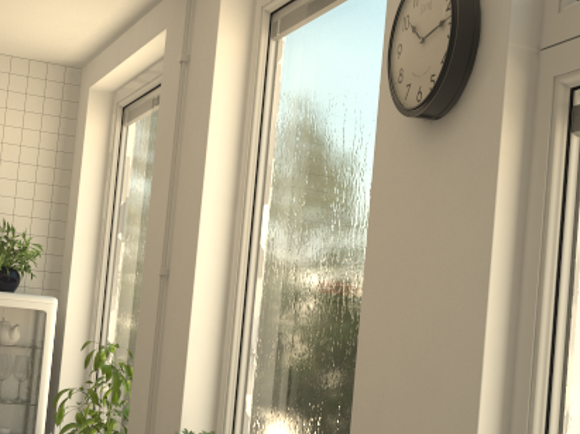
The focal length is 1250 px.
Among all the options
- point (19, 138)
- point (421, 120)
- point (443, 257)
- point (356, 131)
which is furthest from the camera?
point (19, 138)

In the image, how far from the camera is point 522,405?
2628mm

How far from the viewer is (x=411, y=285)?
3026 millimetres

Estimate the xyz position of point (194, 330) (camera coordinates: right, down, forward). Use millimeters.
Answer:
(-354, 425, 4738)

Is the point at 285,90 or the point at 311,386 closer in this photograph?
the point at 311,386

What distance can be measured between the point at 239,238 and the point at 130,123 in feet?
7.33

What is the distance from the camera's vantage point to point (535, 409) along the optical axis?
2.60 meters

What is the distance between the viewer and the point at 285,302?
14.2ft

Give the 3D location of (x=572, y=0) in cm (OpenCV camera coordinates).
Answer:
(61, -47, 270)

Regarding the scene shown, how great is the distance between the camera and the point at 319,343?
3.99 meters

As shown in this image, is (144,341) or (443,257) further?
(144,341)

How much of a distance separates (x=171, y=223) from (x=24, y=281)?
7.20 ft

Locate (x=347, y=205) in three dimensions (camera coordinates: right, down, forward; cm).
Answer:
(18, -4, 392)

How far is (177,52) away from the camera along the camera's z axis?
5.39 meters

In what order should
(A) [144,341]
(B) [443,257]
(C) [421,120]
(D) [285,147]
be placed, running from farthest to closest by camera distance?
(A) [144,341] → (D) [285,147] → (C) [421,120] → (B) [443,257]

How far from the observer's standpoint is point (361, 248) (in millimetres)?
3774

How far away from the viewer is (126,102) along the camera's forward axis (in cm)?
690

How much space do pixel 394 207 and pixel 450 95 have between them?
1.29 ft

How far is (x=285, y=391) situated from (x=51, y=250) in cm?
323

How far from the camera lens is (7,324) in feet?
21.6

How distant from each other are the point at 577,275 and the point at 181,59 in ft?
9.56

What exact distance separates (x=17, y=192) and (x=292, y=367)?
335cm

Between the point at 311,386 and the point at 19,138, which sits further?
the point at 19,138
